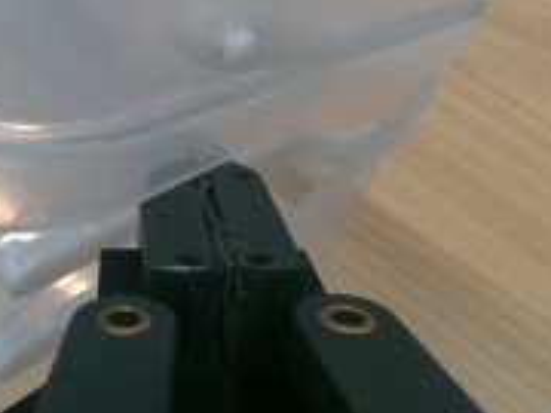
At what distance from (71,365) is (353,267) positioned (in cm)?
22.1

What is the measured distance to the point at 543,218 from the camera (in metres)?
0.303

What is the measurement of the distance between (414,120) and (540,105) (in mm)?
61

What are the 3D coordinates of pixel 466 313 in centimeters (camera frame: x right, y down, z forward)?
(7.0, 4.0, 27.5)

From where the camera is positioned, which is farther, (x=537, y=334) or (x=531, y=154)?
(x=531, y=154)

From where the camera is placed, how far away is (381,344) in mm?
73

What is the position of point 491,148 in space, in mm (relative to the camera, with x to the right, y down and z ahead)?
(93, -27, 320)

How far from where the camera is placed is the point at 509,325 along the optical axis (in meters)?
0.275

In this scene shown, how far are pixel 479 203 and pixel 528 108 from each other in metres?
0.063

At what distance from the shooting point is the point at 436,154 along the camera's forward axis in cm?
31.5

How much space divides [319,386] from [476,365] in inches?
8.24

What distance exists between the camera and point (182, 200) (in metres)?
0.107

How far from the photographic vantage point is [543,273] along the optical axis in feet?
0.946

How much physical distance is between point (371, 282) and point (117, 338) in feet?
0.706

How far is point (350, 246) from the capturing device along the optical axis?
0.285 meters

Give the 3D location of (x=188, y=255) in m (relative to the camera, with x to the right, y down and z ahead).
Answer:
(-0.011, 0.006, 0.085)

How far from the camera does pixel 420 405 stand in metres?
0.064

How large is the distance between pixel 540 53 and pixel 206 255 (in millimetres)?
314

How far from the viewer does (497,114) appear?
1.086 feet
